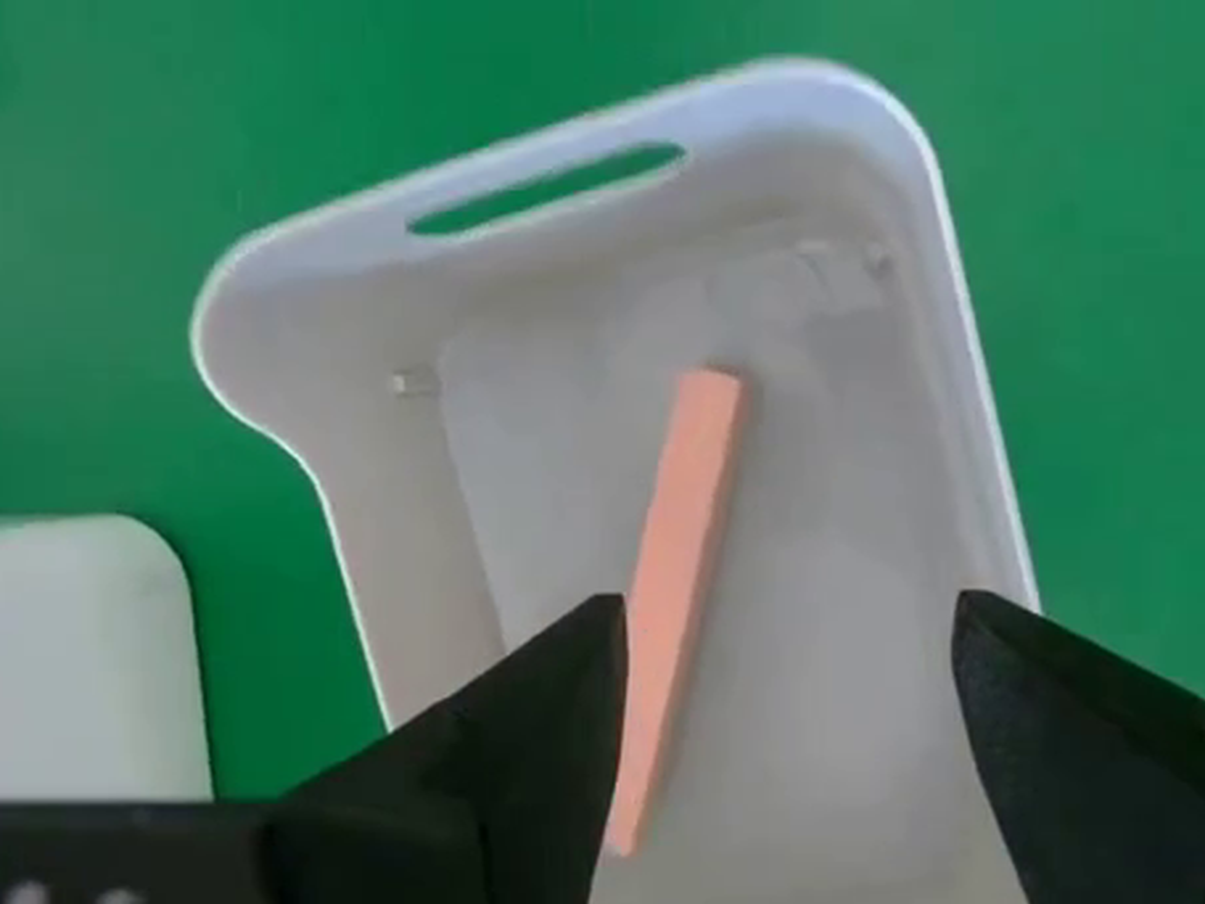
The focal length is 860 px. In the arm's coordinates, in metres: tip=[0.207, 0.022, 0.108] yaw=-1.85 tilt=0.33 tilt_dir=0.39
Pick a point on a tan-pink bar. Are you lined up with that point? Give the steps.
Tan-pink bar: pixel (672, 559)
Going straight down, the gripper lands at: (837, 510)
Gap right in the image ≈ -0.038 m
Gap up in the image ≈ -0.011 m
Image right, in the arm's axes = (cos(yaw), sin(yaw)) = (cos(-1.85), sin(-1.85)) = (-0.276, -0.961)
Image up, in the arm's axes = (-sin(yaw), cos(yaw)) = (0.961, -0.276)
Move = gap right × image right + gap up × image up = -0.038 × (-0.276, -0.961) + (-0.011) × (0.961, -0.276) = (0.000, 0.040) m
New position = tip + move = (0.207, 0.022) + (0.000, 0.040) = (0.207, 0.062) m
Distance to move = √(0.000² + 0.040²) = 0.040 m
Lined up (within 0.02 m)? 0.040 ≥ 0.02, so no
